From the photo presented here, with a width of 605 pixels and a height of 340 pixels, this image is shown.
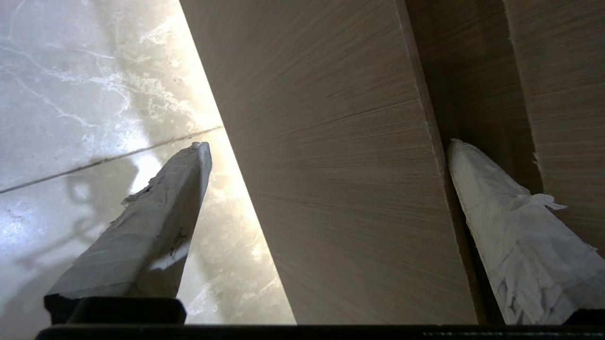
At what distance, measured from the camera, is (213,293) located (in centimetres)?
48.6

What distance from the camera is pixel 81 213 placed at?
0.42 metres

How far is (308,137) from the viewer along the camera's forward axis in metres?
0.17

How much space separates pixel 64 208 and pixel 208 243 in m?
0.20

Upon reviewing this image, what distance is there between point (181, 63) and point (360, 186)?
1.483 ft

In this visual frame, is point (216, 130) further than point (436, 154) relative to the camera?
Yes

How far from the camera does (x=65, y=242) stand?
41.2 cm

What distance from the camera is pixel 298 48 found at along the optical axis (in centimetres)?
15.1

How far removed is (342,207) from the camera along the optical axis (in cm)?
17.0

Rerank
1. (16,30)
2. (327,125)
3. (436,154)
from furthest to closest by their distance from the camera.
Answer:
1. (16,30)
2. (327,125)
3. (436,154)

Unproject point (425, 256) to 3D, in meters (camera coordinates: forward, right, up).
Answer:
(0.127, 0.051, -0.035)

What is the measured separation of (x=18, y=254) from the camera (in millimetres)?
384

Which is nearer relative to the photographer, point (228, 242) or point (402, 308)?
point (402, 308)

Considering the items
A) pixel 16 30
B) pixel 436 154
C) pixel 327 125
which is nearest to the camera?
pixel 436 154

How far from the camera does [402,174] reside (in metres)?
0.12

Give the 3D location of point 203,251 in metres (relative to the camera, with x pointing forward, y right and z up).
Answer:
(0.482, -0.159, -0.127)

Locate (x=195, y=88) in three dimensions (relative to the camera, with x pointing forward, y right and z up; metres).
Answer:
(0.504, -0.181, 0.138)

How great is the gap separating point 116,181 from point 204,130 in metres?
0.15

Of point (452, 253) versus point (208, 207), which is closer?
point (452, 253)

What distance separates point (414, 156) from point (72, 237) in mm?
482

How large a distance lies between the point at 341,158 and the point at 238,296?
43.2 centimetres

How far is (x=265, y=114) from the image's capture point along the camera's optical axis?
21.3 cm

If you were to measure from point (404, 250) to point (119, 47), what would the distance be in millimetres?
496
